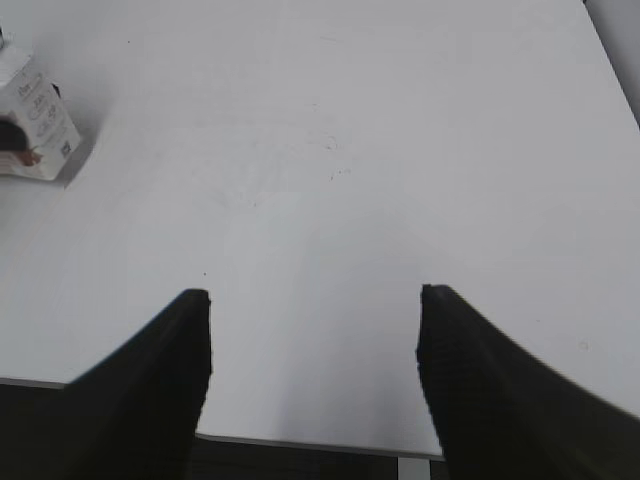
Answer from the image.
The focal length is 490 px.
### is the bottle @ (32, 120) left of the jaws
Yes.

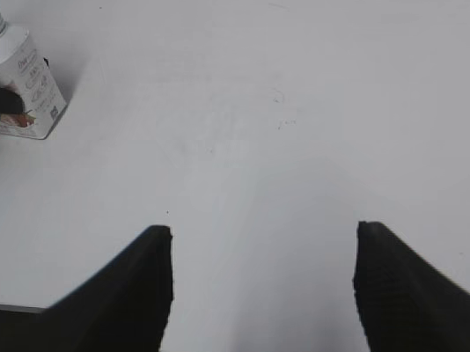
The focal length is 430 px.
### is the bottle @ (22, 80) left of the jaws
Yes.

